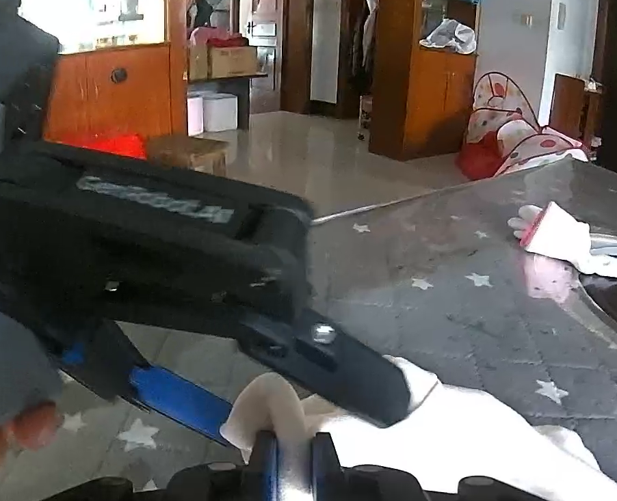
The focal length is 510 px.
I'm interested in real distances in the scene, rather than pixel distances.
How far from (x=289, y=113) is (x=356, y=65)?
92.0 centimetres

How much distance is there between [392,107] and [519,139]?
89.2 cm

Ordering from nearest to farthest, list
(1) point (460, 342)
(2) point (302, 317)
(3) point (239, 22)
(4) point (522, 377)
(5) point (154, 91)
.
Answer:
1. (2) point (302, 317)
2. (4) point (522, 377)
3. (1) point (460, 342)
4. (5) point (154, 91)
5. (3) point (239, 22)

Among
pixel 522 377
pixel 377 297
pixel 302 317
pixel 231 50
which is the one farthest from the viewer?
pixel 231 50

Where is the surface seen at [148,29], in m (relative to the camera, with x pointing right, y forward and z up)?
(-0.682, 2.007, 0.987)

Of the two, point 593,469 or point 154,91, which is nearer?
point 593,469

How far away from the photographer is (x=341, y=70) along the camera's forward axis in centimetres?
453.9

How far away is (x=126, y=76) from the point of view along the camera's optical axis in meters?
1.958

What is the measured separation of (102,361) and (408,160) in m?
3.540

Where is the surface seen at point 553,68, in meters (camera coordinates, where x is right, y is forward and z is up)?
(1.839, 3.379, 1.438)

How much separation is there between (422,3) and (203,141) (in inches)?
78.05

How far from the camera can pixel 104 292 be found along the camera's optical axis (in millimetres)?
130

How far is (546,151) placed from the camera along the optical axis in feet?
9.121

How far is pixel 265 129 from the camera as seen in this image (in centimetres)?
430.0

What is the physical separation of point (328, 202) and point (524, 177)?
1899 millimetres

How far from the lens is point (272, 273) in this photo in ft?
0.356

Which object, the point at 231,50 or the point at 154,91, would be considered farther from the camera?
the point at 231,50

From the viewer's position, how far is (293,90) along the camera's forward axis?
16.104 ft

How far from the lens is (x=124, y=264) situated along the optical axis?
114mm

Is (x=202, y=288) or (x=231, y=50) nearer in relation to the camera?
(x=202, y=288)

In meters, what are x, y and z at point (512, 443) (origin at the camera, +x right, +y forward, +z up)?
(0.098, 0.215, -0.089)

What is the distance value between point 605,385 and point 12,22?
0.381 meters

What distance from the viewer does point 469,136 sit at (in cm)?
370.3
